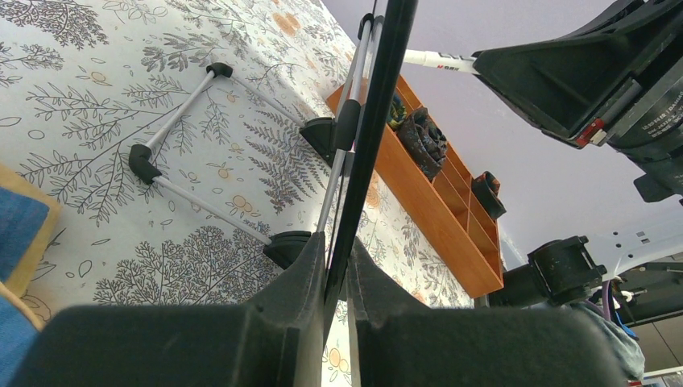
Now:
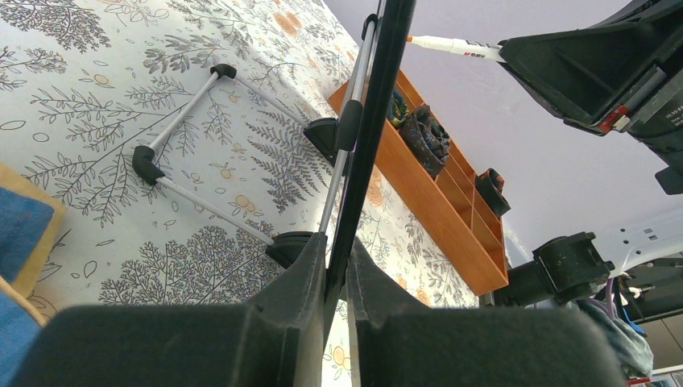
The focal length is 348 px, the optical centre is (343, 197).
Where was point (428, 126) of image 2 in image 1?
[426, 129]
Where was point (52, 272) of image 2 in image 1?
[47, 272]
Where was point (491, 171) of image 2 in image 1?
[487, 174]
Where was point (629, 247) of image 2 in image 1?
[621, 250]
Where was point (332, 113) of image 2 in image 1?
[329, 114]
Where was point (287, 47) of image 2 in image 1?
[285, 47]
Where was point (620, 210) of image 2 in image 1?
[614, 215]
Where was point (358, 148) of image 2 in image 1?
moved
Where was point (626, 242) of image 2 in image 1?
[618, 245]
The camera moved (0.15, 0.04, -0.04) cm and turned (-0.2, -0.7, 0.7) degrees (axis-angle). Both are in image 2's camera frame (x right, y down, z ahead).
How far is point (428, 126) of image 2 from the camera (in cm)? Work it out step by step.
In image 1: (426, 129)
Lens distortion: small
Corrected for the turn = (426, 129) rotated by (0.2, 0.7, -0.7) degrees = (430, 126)
Disparity in x = 430 - 428 = 2 px, too small to triangulate
Depth ~ 52.2 cm
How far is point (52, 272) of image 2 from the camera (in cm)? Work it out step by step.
In image 1: (47, 272)
Lens distortion: small
Corrected for the turn = (47, 272) rotated by (0.2, 0.7, -0.7) degrees = (55, 274)
Disparity in x = 55 - 52 = 3 px, too small to triangulate
Depth ~ 16.1 cm
